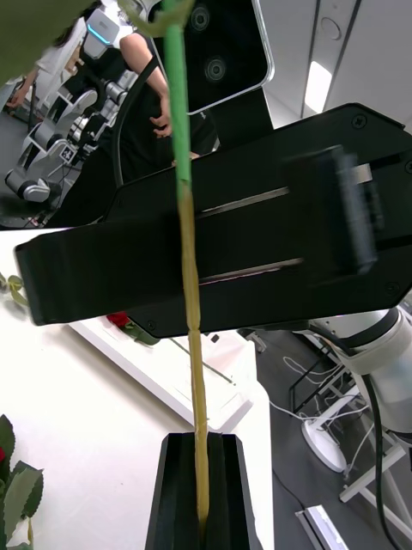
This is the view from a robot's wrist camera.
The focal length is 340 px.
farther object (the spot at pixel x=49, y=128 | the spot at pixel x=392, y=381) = the spot at pixel x=49, y=128
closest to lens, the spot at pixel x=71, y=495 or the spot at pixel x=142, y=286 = the spot at pixel x=142, y=286
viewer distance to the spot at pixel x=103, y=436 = 0.451 m
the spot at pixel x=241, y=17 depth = 0.113 m
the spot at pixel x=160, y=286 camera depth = 0.104 m
